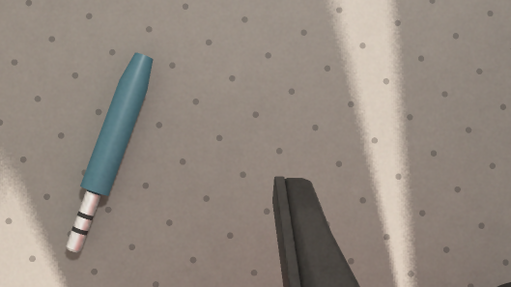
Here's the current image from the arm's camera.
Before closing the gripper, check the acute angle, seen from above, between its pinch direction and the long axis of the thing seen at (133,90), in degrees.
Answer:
71°
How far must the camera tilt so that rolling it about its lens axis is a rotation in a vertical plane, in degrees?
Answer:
85°
